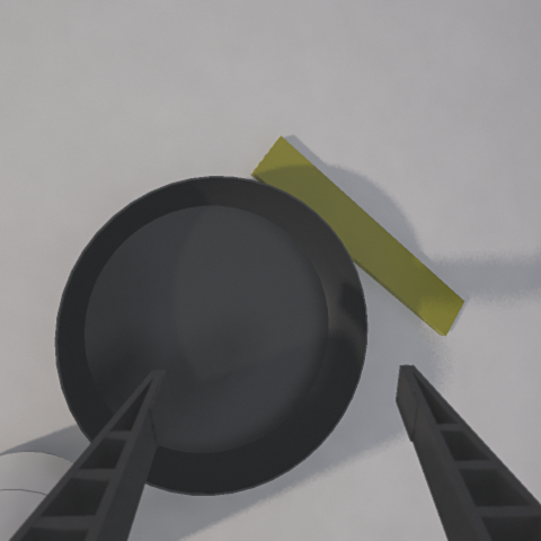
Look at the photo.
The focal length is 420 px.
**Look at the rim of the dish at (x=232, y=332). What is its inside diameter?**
5.7 inches

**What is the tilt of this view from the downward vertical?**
20 deg

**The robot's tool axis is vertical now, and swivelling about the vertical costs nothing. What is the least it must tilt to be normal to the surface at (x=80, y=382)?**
66 deg

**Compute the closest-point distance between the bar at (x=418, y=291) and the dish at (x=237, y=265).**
0.6 inches

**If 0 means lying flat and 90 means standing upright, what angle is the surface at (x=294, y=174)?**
0 deg

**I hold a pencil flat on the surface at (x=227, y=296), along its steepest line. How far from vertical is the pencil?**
90 deg

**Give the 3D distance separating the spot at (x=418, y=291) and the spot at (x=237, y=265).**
4.8 inches

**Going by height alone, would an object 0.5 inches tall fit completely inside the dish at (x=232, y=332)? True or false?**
True

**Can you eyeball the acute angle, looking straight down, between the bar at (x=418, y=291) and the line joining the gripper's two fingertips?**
37 deg

